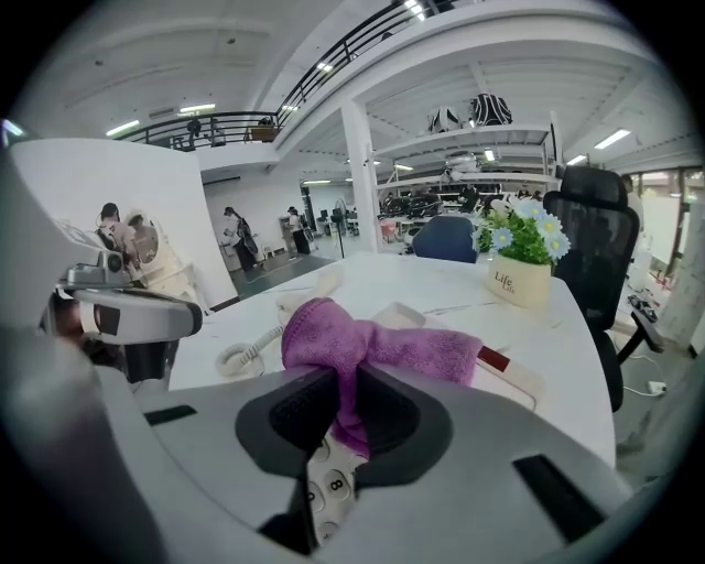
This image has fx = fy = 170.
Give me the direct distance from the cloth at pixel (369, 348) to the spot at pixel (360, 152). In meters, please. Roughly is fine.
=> 2.34 meters
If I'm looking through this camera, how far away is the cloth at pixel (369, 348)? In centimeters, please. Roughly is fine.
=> 10 centimeters
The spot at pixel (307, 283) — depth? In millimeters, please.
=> 492 millimeters
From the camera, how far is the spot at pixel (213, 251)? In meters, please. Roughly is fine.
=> 1.82 meters
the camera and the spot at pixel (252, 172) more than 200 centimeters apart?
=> yes
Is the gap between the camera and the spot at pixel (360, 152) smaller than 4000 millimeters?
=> yes
